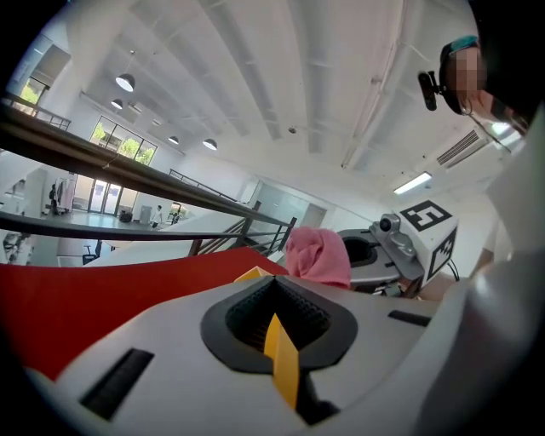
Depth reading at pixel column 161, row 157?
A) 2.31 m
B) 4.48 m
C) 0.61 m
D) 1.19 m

B) 4.48 m

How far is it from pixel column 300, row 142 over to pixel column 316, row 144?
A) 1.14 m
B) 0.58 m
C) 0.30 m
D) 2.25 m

B) 0.58 m

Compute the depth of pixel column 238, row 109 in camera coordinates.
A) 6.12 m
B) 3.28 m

B) 3.28 m

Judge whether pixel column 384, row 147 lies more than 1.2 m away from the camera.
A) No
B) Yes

B) Yes

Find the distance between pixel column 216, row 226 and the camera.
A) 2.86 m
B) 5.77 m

A) 2.86 m

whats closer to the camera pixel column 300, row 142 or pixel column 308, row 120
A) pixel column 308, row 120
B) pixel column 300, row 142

A) pixel column 308, row 120

